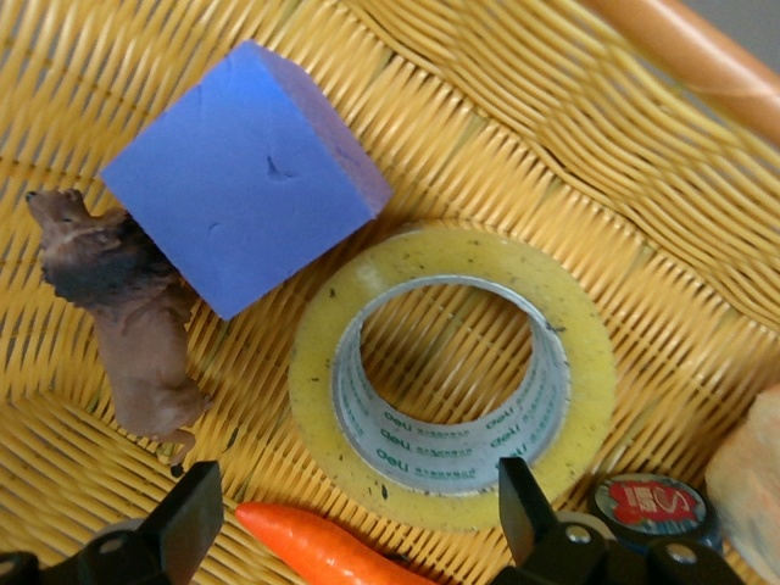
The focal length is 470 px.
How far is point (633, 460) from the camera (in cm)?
21.1
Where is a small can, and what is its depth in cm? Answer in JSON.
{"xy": [642, 506], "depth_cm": 19.1}
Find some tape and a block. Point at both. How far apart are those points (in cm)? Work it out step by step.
Tape: pixel (418, 472), depth ≈ 18.1 cm
Block: pixel (250, 177), depth ≈ 13.4 cm
Offset across the image ≈ 11.4 cm
Depth offset = 18.1 - 13.4 = 4.7 cm
Total distance = √(offset across the image² + depth offset²) = √(11.4² + 4.7²) = 12.3 cm
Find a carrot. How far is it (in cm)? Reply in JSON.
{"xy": [321, 551], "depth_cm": 21.2}
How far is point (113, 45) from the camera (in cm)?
16.0
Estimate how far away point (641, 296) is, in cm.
19.5
